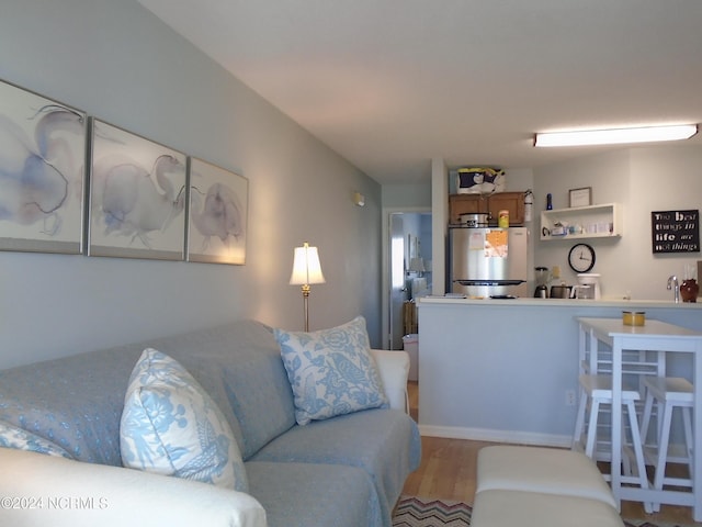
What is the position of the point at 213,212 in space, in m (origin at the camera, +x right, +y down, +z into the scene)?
(-0.75, -0.28, 2.85)

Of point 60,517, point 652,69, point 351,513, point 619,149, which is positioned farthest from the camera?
point 619,149

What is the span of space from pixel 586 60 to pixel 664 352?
1696 mm

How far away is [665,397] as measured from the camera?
8.45ft

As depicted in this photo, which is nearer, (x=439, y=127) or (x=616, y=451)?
(x=616, y=451)

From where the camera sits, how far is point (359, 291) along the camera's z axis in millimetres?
5867

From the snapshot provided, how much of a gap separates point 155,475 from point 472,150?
459 cm

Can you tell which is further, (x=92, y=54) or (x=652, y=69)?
(x=652, y=69)

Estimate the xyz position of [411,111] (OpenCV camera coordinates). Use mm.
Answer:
(442, -1103, 3795)

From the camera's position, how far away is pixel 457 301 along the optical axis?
3.88 metres

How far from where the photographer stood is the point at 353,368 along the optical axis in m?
2.55

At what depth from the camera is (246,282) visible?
328 cm

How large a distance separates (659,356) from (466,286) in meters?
2.76

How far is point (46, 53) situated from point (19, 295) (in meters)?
0.85

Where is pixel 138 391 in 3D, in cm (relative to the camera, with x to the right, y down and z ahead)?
(-51, 31, 125)

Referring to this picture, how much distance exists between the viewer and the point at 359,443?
82.7 inches

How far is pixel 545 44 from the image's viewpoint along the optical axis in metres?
2.69

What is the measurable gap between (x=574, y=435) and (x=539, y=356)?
24.6 inches

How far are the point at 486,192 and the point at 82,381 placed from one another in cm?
491

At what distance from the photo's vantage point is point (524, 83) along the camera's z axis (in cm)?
325

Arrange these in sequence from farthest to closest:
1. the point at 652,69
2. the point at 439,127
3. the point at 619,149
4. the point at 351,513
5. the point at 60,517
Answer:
the point at 619,149 > the point at 439,127 > the point at 652,69 > the point at 351,513 > the point at 60,517

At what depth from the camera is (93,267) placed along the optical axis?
6.68ft
